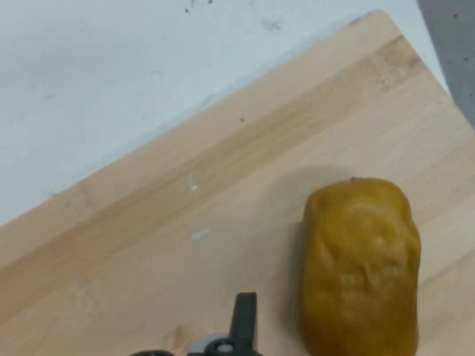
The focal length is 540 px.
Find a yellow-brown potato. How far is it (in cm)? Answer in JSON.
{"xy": [360, 278], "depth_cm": 23.1}
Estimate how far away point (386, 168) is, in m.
0.29
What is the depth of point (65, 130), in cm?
30.1
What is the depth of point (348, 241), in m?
0.23
